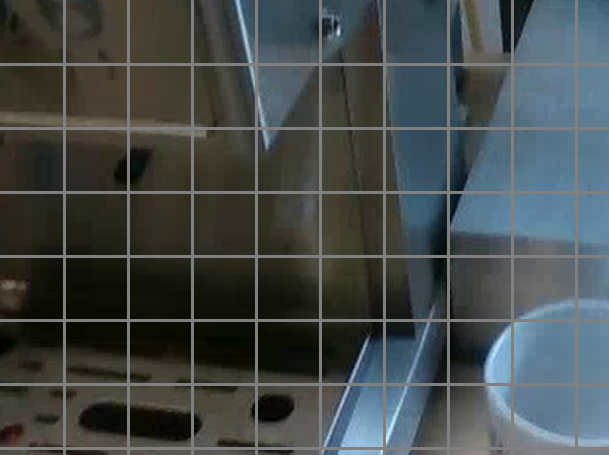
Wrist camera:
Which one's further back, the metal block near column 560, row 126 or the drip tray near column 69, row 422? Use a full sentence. Looking at the metal block near column 560, row 126 and the drip tray near column 69, row 422, the one further back is the metal block.
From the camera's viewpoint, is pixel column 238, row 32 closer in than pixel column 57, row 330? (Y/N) Y.
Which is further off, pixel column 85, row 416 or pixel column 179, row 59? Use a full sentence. In this photo, of pixel column 85, row 416 and pixel column 179, row 59, the more distant one is pixel column 85, row 416.
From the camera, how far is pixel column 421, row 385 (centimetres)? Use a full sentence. Relative to the camera, pixel column 421, row 385 sits at a depth of 54.4 centimetres.
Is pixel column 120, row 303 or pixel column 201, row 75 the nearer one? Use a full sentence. Between pixel column 120, row 303 and pixel column 201, row 75, the one that comes first in depth is pixel column 201, row 75.
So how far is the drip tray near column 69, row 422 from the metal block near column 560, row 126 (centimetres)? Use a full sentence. The distance from the drip tray near column 69, row 422 to the metal block near column 560, row 126 is 28.6 centimetres.
